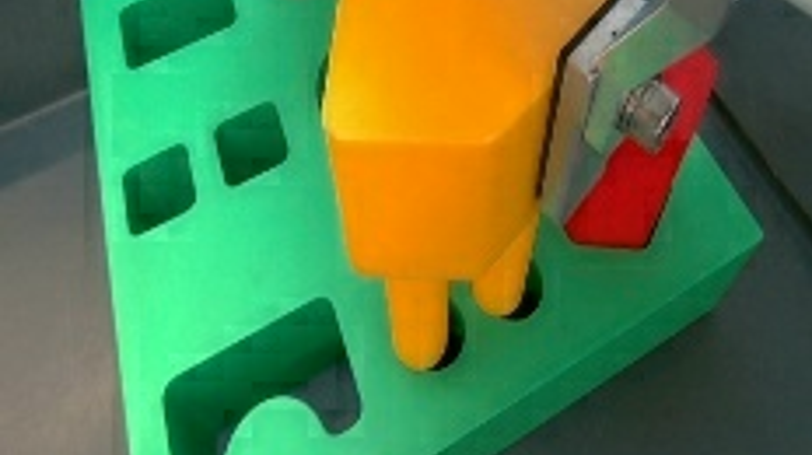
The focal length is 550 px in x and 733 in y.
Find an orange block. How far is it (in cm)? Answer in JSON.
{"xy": [456, 15], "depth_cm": 12.2}
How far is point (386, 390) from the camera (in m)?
0.185
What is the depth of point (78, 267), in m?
0.264
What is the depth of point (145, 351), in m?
0.192
